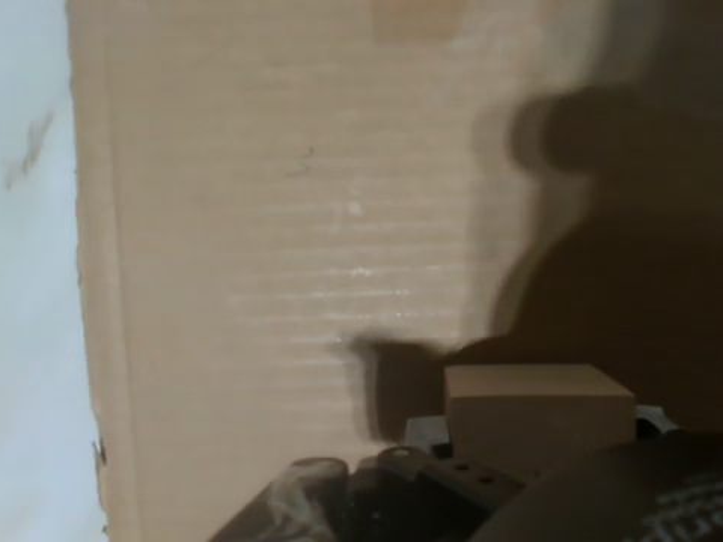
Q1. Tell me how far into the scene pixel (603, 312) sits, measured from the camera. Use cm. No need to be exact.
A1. 23

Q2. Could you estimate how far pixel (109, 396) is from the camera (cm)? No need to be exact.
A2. 25

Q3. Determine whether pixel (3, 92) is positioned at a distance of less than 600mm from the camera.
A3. Yes.

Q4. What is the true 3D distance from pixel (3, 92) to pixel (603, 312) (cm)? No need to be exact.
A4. 23

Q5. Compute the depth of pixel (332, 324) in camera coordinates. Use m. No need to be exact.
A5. 0.24

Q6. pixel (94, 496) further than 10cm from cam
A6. Yes.

